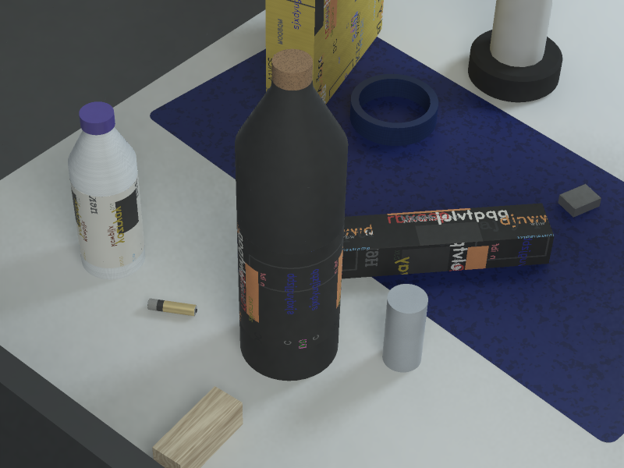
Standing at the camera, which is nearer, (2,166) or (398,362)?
(398,362)

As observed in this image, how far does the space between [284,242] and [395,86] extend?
1.471 ft

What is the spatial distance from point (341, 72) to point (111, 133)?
0.38m

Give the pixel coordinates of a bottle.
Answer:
(106,196)

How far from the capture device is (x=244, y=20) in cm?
289.7

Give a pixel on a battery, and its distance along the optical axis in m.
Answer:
[171, 306], 1.210 m

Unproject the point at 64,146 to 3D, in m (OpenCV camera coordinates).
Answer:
(-0.258, -0.091, 1.385)

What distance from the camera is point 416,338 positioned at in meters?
1.14

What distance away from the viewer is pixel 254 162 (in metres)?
1.01

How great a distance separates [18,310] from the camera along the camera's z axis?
1215 millimetres

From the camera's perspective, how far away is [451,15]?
157.1cm

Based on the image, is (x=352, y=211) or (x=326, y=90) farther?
(x=326, y=90)

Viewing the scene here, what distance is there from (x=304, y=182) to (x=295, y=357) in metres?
0.20

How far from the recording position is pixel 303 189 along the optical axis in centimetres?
100.8

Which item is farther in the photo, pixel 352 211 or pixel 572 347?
pixel 352 211

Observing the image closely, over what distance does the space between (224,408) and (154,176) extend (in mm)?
335

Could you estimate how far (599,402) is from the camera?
1.15m

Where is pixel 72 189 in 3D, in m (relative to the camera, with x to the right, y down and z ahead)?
(-0.215, -0.040, 1.191)

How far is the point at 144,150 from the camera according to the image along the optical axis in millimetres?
1382
